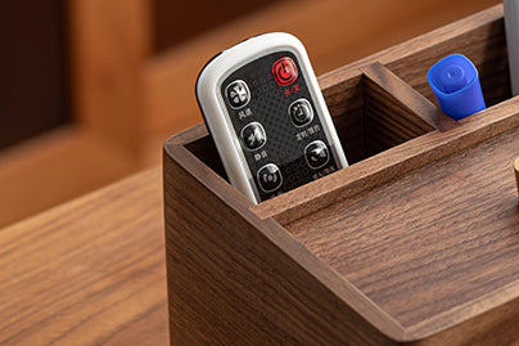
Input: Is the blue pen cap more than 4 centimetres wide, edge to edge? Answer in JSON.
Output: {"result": false}
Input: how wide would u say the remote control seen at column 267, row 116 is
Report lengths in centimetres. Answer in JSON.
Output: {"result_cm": 4.8}
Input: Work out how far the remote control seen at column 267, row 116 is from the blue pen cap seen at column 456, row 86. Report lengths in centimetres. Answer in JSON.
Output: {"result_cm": 7.8}
